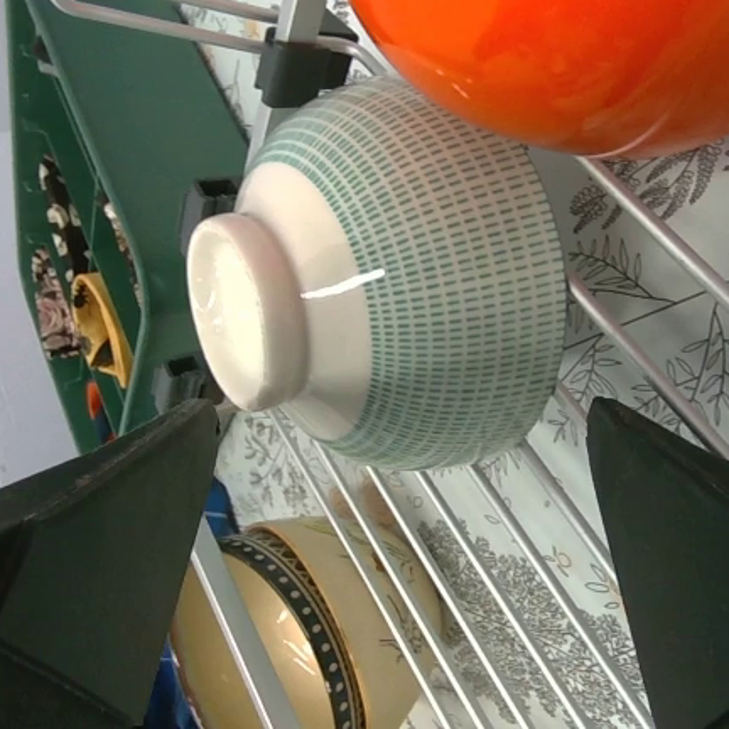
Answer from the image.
gripper tip distance to the beige bowl seen at 341,665	0.140 m.
distance, fingertips to the dish rack seen at 299,16	0.110 m.
